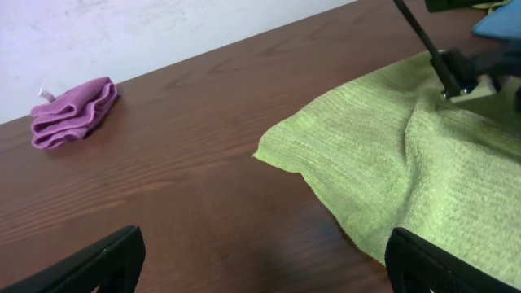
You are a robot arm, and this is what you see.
What lateral offset separates the green cloth near (405, 162) from the gripper's fingertips, in millimeters?
146 right
Teleop check — nudging the hand 87 mm forward, would it still be short of the green cloth near (405, 162)? Yes or no?
yes
